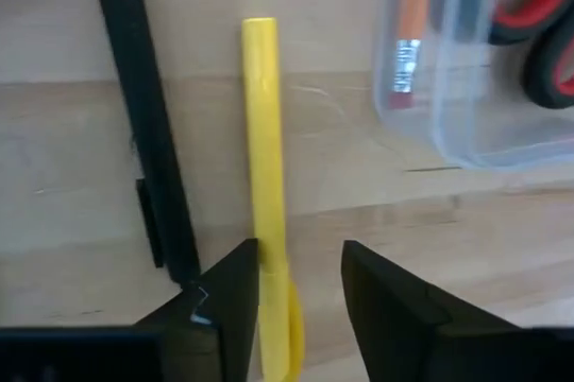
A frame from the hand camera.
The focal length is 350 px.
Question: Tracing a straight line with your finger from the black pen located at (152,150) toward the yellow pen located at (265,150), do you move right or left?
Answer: right

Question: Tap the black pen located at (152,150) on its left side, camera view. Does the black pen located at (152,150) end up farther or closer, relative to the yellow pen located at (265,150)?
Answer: closer

